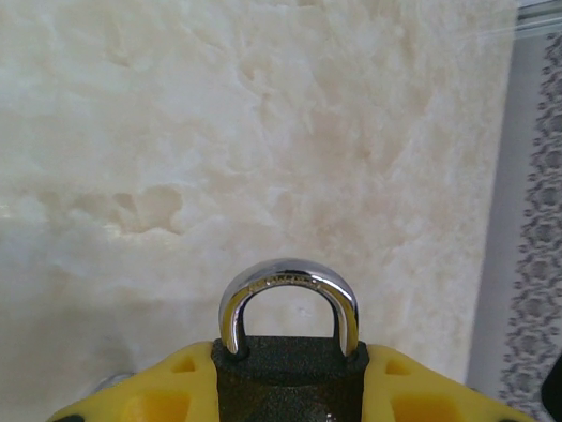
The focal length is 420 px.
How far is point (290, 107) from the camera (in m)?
0.304
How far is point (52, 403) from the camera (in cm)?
20.1
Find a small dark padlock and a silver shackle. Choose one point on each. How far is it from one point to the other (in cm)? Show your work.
Small dark padlock: at (289, 392), depth ≈ 7.8 cm
Silver shackle: at (277, 272), depth ≈ 8.3 cm
Gap across the image ≈ 2.2 cm
Depth gap = 8.3 - 7.8 = 0.5 cm
Total distance = sqrt(gap across the image^2 + depth gap^2) = sqrt(2.2^2 + 0.5^2) = 2.3 cm
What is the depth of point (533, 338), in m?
0.657
